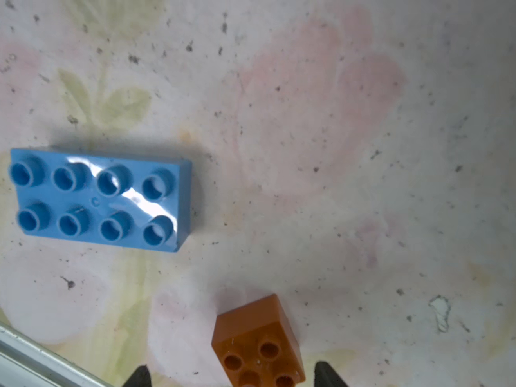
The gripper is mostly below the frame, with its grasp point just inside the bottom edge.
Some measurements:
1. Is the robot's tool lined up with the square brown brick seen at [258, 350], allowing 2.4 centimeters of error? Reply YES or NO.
YES.
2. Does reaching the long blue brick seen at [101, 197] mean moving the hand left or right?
left
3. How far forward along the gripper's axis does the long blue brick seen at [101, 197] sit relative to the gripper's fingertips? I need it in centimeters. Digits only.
3.0
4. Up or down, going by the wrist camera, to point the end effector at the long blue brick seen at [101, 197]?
up
